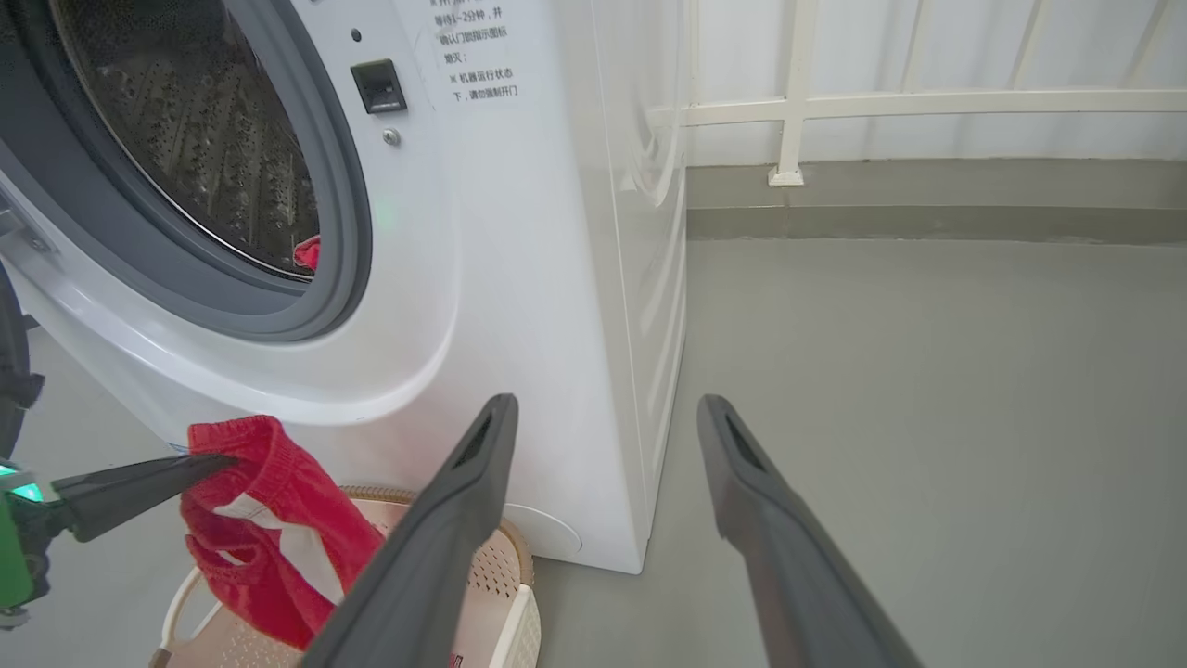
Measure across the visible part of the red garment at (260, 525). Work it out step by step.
Physical size ~ 9.0 cm
Edge pixels: (206, 578), (320, 468)
Apparent size = sqrt((320 - 206)**2 + (578 - 468)**2) = 158 px
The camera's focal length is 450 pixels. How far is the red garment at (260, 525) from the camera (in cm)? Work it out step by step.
Distance = focal length * physical size / apparent size = 450 * 9.0 / 158 = 25.6 cm
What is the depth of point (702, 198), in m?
0.942
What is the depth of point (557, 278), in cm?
23.0
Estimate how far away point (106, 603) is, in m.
0.515
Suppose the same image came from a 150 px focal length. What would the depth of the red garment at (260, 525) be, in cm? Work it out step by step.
Distance = focal length * physical size / apparent size = 150 * 9.0 / 158 = 8.5 cm
